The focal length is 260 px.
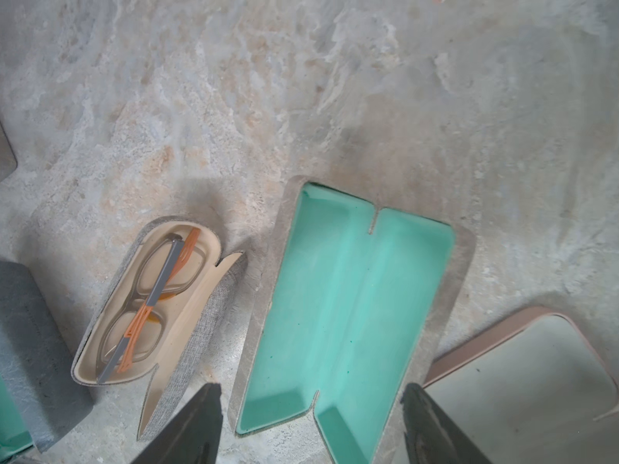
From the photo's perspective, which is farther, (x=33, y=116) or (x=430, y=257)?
(x=33, y=116)

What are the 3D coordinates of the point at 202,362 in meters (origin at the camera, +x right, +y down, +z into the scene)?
(-0.097, 0.112, 0.234)

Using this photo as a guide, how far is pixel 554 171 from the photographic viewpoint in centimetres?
15.9

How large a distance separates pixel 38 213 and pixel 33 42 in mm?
153

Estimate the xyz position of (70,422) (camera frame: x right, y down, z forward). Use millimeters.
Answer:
(-218, 162, 232)

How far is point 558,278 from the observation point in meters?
0.16

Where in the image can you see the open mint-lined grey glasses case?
(351, 305)

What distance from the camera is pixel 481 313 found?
0.17 metres

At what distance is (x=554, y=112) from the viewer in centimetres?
15.7

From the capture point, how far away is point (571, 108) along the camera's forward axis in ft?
0.51

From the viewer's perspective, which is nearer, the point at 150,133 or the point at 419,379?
the point at 419,379

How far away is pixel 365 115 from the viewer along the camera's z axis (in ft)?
0.60

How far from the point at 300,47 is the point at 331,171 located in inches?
3.31

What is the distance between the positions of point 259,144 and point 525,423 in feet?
0.86

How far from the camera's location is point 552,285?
0.537 feet

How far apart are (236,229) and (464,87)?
0.610 feet

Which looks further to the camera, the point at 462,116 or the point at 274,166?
the point at 274,166

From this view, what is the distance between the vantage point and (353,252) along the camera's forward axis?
18.4 centimetres
